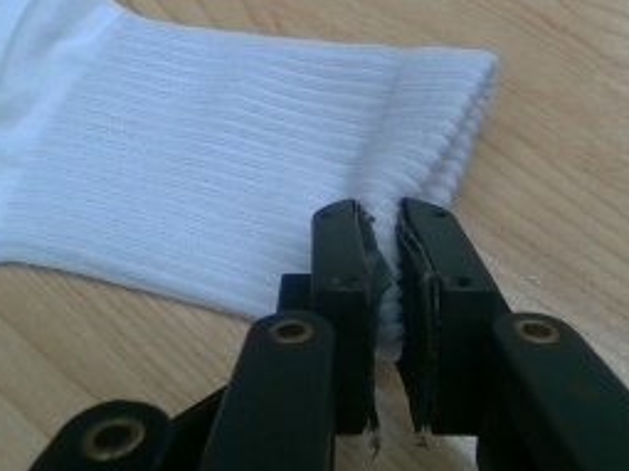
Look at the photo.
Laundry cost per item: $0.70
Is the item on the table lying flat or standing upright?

It is lying flat on the table.

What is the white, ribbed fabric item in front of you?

A sock

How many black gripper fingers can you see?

You can see two black gripper fingers.

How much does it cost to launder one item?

It costs $0.70 to launder one item.

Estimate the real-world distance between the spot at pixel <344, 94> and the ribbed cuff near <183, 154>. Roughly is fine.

4 cm

